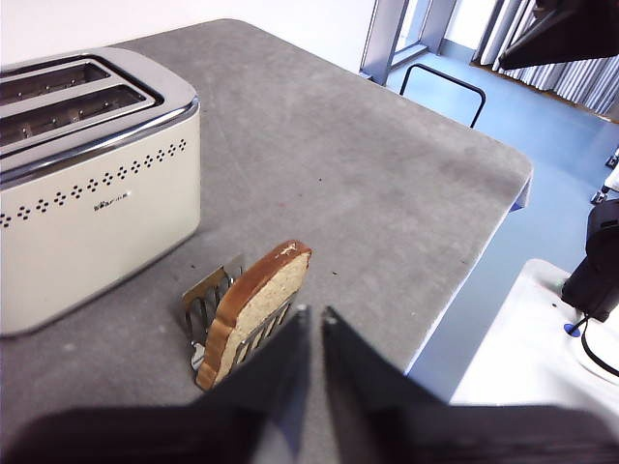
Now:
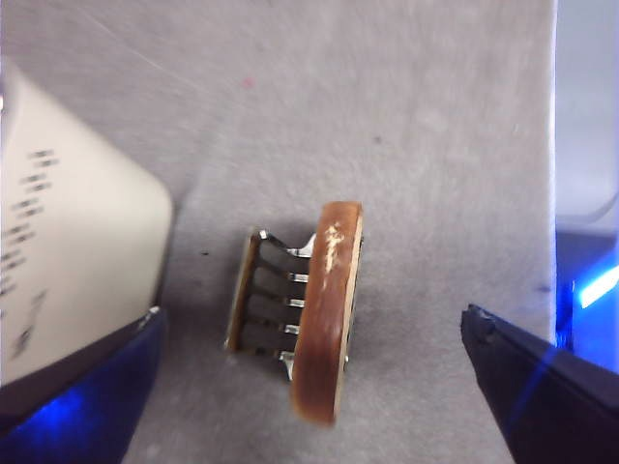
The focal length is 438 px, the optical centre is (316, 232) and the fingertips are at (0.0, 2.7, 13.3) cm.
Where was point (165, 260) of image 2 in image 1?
[165, 255]
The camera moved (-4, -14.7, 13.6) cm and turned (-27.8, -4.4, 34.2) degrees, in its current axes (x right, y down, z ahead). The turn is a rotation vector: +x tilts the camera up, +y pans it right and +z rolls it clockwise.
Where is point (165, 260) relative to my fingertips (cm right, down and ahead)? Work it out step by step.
Same point in image 1: (165, 255)
Lens distortion: small
Corrected for the turn = (165, 255) rotated by (27.8, 4.4, -34.2) degrees = (171, 123)
Shift in y = 123 - 260 = -137 px
Pixels from centre = 123 - 232 = -109 px
Depth = (focal length × move down - pixels from centre × move ahead) / shift = (438 × (-14.7) - (-109) × 13.6) / (-137) = (-6438.6 - (-1482.4)) / (-137) = -4956.2 / (-137) = 36.2 cm
Right of the camera = (x - centre x) × depth / focal length = (165 - 316) × 36.2 / 438 = -12.5 cm
Down from the camera = (y - centre y) × depth / focal length = (260 - 232) × 36.2 / 438 = 2.3 cm
Offset = (right, down, depth) - fingertips = (-12.5, 2.3, 36.2) - (0.0, 2.7, 13.3) = (-12.5, -0.4, 22.9) cm
If I closed now, would that point be between the fingertips? no
